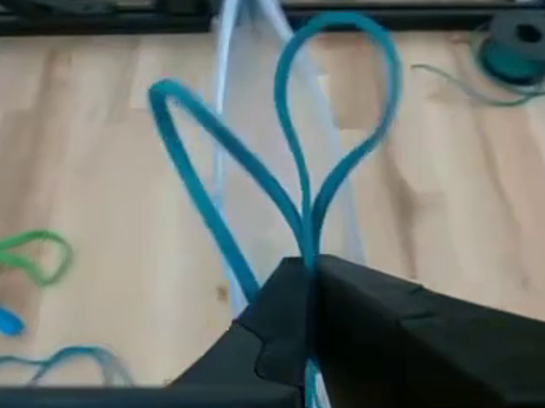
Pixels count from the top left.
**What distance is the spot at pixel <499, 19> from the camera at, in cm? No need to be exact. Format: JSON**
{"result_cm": 48}

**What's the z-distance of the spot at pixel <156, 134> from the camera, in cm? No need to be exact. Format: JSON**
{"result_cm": 44}

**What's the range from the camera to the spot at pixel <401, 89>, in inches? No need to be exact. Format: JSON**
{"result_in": 19}

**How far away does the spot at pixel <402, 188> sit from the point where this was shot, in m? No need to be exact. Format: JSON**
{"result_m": 0.42}

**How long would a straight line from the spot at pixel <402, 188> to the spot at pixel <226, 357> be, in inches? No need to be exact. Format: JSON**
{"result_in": 15}

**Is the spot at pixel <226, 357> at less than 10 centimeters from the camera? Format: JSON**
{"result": true}

